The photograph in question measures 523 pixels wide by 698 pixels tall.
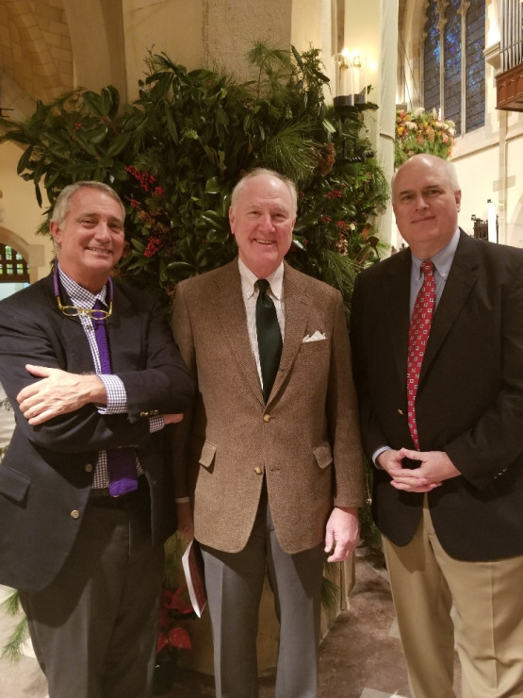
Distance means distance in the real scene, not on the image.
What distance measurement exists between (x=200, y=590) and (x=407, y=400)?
2.83 feet

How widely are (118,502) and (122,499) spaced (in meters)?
0.01

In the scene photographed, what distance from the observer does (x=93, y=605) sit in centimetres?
153

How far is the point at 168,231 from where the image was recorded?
83.7 inches

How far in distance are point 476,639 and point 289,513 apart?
66cm

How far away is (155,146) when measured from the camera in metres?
2.07

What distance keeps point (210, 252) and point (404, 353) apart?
827mm

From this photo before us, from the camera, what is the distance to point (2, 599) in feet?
9.89

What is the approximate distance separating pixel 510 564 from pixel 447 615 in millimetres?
328

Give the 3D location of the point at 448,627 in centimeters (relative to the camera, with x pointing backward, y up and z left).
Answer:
(-179, -88, -59)

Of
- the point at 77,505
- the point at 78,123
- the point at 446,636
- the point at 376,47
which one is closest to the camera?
the point at 77,505

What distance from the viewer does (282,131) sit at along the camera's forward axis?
6.64 ft

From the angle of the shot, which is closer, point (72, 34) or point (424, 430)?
point (424, 430)

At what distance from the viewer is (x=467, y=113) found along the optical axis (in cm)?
1295

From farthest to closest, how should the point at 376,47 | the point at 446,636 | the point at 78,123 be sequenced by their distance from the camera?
the point at 376,47, the point at 78,123, the point at 446,636

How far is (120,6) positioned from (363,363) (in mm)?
1922

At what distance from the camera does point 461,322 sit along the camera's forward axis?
1.56 meters

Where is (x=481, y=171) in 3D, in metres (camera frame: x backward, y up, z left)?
(-11.85, 3.73, -4.61)

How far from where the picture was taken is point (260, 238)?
5.26 ft

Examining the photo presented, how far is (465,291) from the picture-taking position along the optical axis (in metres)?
1.57

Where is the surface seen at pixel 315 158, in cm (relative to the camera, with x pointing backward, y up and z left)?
(-212, 71, -20)

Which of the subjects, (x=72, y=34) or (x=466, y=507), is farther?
(x=72, y=34)

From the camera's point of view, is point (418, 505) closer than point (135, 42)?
Yes
